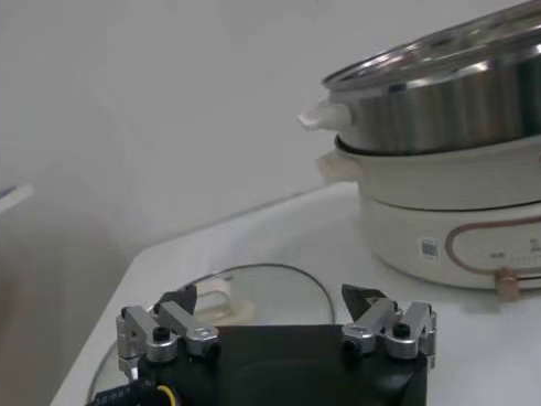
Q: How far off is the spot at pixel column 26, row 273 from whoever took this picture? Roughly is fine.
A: About 30 inches.
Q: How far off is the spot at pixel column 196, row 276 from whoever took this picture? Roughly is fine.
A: About 22 inches.
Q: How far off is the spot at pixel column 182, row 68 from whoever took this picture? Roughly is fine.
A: About 26 inches.
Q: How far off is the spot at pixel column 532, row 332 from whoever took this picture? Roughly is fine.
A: About 12 inches.
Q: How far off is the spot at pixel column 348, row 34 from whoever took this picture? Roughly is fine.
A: About 26 inches.
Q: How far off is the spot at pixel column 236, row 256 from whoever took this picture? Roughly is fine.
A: About 23 inches.
